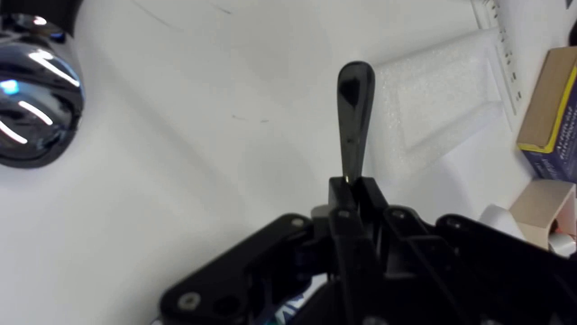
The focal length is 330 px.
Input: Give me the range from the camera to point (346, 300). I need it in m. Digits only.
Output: 0.076
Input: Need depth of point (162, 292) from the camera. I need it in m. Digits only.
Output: 0.231
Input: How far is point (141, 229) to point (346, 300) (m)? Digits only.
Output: 0.180
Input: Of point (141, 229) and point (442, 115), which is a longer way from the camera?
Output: point (442, 115)
